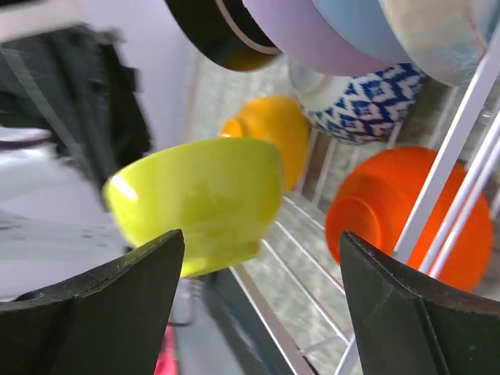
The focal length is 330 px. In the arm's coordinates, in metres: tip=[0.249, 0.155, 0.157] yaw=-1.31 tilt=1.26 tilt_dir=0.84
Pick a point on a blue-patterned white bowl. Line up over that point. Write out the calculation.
Blue-patterned white bowl: pixel (358, 109)
Going straight down, the gripper lands at: (378, 233)
Error right in the image: about -0.032 m
Error up in the image: about 0.083 m
Image right, in the arm's axes = (cos(yaw), sin(yaw)) = (cos(-1.31), sin(-1.31)) = (0.258, -0.966)
Image up, in the arm's axes = (-sin(yaw), cos(yaw)) = (0.966, 0.258)
Move = error right * image right + error up * image up = -0.032 * (0.258, -0.966) + 0.083 * (0.966, 0.258) = (0.072, 0.052) m
New position = tip + move = (0.249, 0.155) + (0.072, 0.052) = (0.321, 0.207) m
Length of the move = sqrt(0.072^2 + 0.052^2) = 0.089 m
Lined up already (within 0.02 m)? 0.089 >= 0.02, so no
